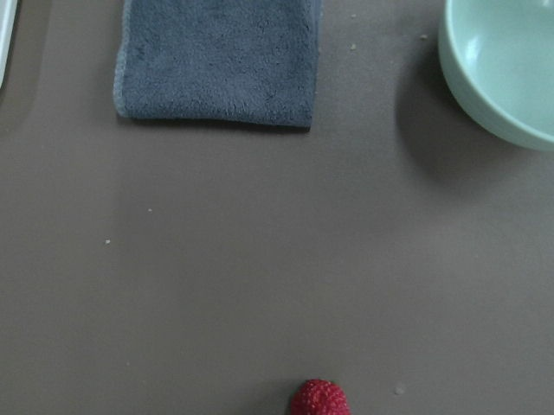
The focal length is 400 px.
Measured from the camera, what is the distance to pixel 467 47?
0.816ft

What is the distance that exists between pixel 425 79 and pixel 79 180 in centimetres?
22.9

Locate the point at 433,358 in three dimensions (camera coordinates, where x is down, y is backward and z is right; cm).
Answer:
(8.9, -23.5, 9.1)

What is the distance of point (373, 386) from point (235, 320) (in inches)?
3.51

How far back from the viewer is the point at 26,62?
0.264m

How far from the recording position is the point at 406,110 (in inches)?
9.99

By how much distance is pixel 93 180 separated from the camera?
0.252 m

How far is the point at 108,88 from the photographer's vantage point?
10.24 inches

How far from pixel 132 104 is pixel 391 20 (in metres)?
0.174

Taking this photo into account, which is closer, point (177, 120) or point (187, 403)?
point (187, 403)

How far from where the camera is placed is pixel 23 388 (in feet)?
0.777

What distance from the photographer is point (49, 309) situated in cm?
24.3

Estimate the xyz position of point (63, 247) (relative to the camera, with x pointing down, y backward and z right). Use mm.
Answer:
(26, -248, -133)

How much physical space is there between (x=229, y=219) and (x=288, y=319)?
0.231ft

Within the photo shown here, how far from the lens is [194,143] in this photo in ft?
0.834

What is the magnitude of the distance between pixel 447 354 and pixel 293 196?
0.130 m

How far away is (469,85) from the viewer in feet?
0.639

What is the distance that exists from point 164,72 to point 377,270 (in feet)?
0.584

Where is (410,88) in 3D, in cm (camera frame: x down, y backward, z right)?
(-7.5, -25.6, 8.5)

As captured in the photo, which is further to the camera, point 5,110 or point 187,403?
point 5,110
